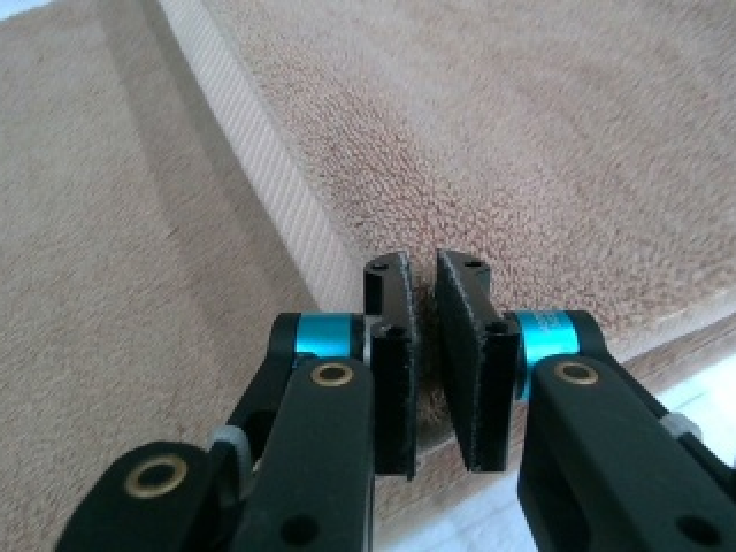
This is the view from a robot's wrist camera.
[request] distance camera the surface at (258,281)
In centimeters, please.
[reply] About 18.3 cm.
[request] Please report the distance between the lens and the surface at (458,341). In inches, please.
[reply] About 3.5 in.
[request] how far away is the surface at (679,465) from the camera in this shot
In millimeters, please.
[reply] About 53 mm.
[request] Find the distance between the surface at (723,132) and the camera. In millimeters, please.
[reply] About 180 mm.
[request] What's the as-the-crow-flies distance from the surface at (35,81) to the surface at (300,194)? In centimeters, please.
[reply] About 19.8 cm.
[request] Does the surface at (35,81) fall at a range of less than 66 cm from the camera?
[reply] Yep.
